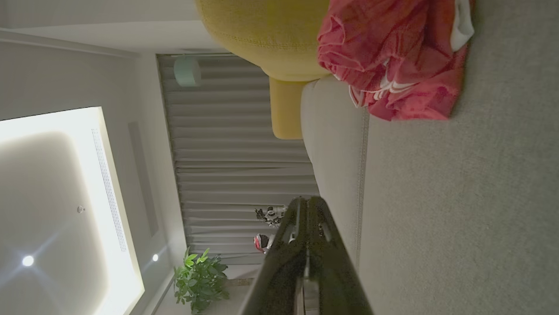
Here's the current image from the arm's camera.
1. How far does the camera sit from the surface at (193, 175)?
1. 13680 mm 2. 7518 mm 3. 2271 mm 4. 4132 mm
4
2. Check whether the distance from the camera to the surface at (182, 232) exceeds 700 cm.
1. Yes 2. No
2
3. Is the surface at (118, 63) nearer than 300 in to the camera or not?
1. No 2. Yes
2
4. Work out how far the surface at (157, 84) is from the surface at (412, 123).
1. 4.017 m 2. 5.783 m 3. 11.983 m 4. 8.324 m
1
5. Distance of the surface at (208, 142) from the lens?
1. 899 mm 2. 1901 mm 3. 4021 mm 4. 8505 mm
3
